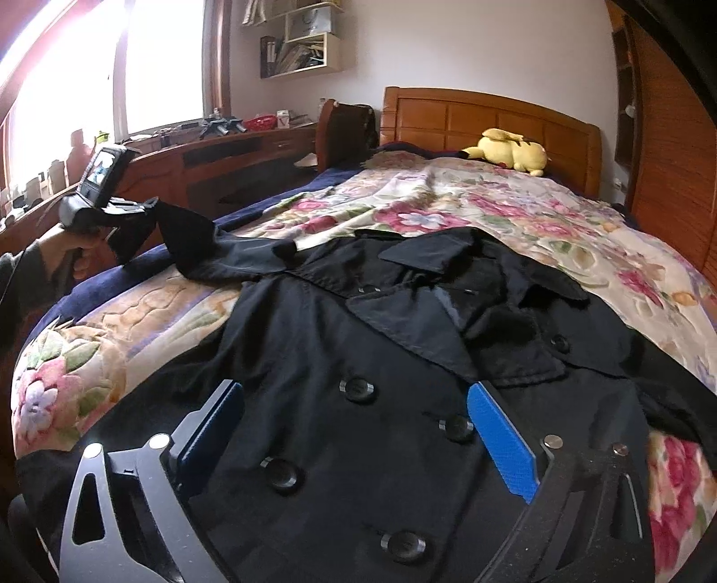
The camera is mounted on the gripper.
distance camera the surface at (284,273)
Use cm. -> 28 cm
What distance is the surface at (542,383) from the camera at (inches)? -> 7 in
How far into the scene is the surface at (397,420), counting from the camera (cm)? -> 16 cm
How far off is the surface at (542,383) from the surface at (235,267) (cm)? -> 30 cm
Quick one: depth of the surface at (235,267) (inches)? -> 11 in
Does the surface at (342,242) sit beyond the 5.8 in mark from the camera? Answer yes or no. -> Yes
